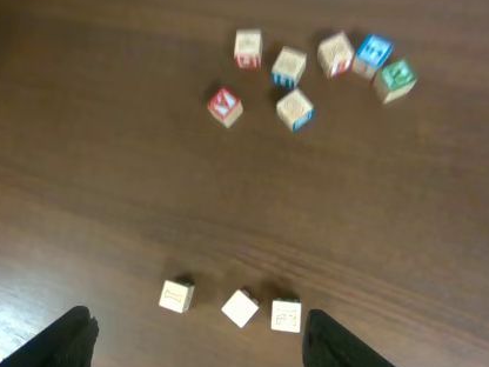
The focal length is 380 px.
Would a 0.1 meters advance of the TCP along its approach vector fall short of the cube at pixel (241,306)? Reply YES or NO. YES
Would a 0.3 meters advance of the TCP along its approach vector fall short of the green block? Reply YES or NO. YES
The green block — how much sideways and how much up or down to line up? Right 0.222 meters; up 0.010 meters
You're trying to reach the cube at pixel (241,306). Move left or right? Right
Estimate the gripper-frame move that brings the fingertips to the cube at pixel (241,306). Right 0.049 meters; down 0.222 meters; forward 0.257 meters
